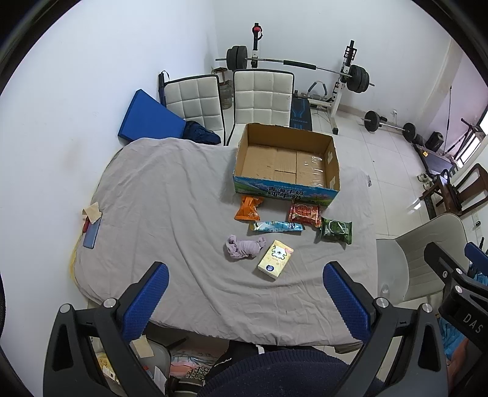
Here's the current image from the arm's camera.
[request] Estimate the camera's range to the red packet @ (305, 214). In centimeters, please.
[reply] That's 58.0 centimeters.
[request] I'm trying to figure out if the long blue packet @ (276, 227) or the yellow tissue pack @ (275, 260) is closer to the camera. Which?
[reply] The yellow tissue pack is closer to the camera.
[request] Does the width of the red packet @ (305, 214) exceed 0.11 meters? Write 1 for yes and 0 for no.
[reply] 0
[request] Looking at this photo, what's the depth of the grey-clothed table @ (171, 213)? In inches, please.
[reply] 24.0 inches from the camera.
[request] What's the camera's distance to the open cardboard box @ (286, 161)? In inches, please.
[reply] 27.6 inches from the camera.
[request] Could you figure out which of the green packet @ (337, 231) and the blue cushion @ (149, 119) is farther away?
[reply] The blue cushion is farther.
